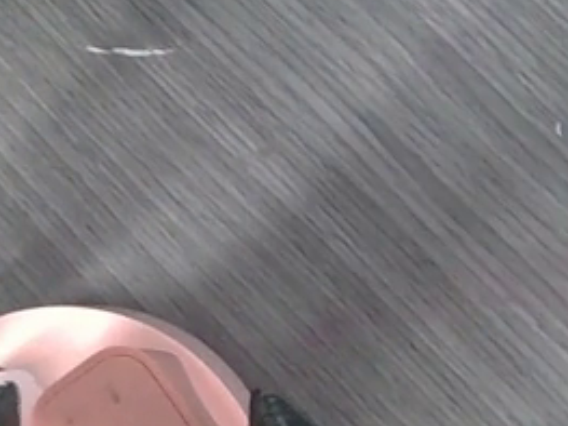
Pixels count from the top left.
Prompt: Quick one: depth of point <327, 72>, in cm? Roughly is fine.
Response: 23cm

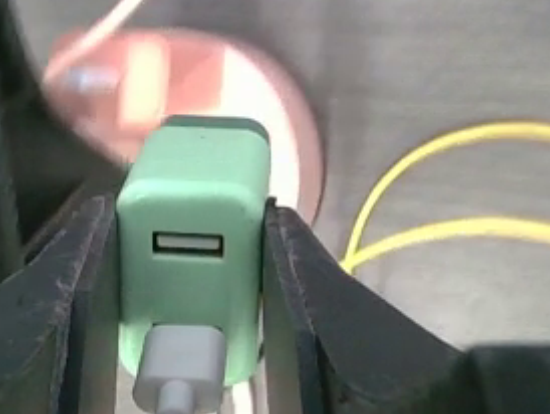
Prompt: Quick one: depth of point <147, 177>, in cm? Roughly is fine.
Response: 13cm

